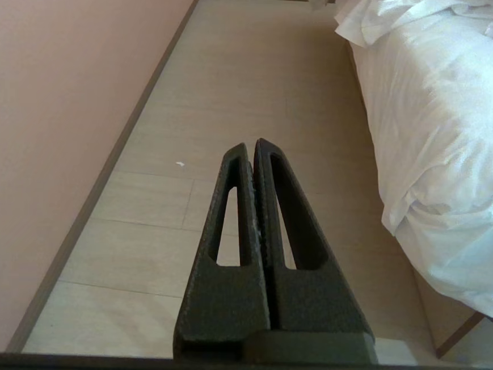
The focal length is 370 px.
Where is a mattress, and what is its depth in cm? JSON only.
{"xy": [471, 95], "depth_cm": 48.9}
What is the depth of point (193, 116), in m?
1.322
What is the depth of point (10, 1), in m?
0.604
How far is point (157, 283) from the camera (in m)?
0.868
